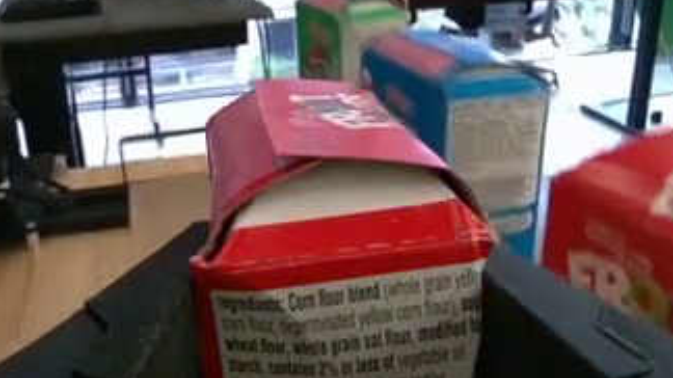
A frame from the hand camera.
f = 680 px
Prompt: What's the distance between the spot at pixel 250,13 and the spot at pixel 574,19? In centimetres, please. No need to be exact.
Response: 349 centimeters

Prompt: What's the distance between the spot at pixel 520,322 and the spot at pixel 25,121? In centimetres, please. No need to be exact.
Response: 110 centimeters

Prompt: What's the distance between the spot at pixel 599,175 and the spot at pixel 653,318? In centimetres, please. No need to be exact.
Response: 3 centimeters

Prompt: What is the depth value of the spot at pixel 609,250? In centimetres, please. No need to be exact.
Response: 15 centimeters

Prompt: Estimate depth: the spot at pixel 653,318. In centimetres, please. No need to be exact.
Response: 14 centimeters

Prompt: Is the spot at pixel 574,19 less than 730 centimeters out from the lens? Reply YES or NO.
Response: YES

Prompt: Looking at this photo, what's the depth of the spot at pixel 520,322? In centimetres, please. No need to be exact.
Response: 8 centimeters

